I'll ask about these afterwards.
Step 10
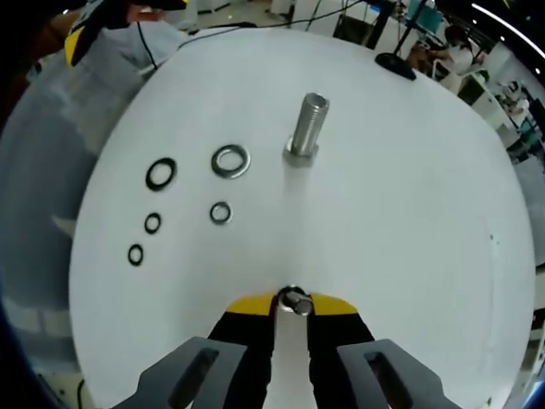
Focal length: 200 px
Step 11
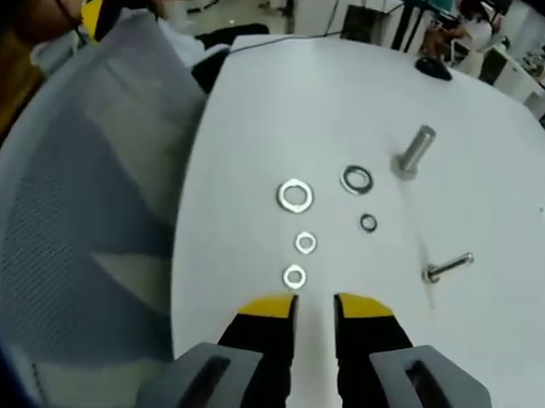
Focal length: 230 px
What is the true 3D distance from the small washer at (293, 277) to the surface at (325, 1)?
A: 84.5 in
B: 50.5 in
A: 84.5 in
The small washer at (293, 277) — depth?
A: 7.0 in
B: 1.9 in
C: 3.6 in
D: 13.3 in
A: 7.0 in
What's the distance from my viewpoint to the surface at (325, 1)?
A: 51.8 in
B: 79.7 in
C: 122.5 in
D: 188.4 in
A: 51.8 in
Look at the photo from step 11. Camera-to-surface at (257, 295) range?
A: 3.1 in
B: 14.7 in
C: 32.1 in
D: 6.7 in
D: 6.7 in
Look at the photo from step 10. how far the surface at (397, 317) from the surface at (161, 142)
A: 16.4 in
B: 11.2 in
B: 11.2 in
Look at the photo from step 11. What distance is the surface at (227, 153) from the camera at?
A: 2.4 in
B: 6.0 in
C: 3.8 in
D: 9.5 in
D: 9.5 in
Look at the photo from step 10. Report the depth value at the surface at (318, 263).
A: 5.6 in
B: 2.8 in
A: 5.6 in
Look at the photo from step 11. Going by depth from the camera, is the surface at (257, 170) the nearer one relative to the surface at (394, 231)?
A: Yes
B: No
B: No
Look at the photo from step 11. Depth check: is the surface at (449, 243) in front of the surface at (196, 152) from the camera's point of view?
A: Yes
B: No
A: Yes
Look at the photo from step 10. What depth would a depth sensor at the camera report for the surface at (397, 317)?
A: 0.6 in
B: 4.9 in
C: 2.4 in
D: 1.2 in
B: 4.9 in
